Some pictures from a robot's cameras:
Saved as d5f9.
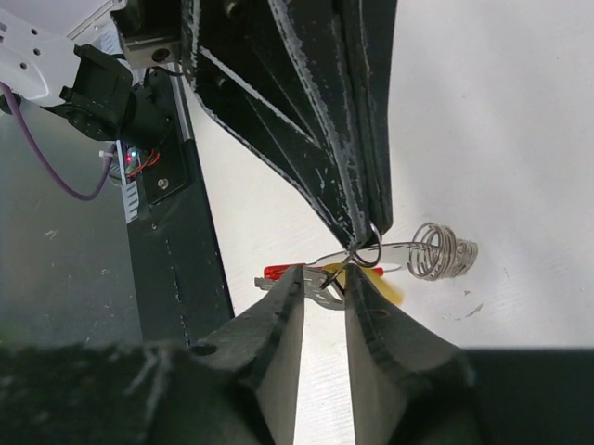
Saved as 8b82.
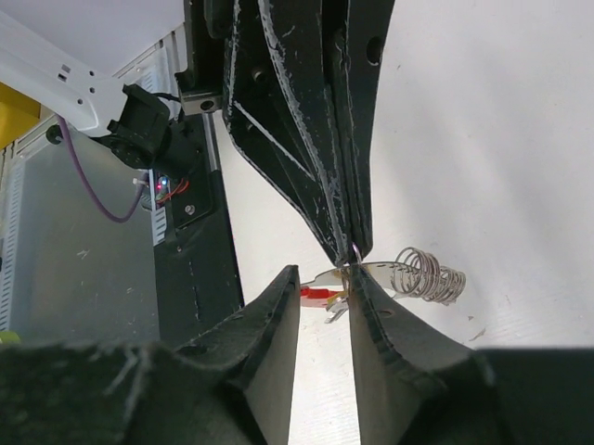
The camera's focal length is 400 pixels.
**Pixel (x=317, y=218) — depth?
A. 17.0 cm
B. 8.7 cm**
A

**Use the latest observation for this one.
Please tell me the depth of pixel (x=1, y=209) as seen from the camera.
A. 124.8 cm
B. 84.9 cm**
B

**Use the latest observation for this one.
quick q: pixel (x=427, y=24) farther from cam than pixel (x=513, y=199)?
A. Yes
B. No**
A

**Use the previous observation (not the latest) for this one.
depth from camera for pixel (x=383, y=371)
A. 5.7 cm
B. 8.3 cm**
A

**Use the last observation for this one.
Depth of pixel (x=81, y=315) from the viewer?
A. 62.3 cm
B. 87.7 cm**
A

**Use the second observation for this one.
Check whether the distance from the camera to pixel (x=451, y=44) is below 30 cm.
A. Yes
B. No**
B

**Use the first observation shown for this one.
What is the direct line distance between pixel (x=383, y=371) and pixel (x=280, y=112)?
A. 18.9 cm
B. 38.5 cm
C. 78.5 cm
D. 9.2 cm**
D

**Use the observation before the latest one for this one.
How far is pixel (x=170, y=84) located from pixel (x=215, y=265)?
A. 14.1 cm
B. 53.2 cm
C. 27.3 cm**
C

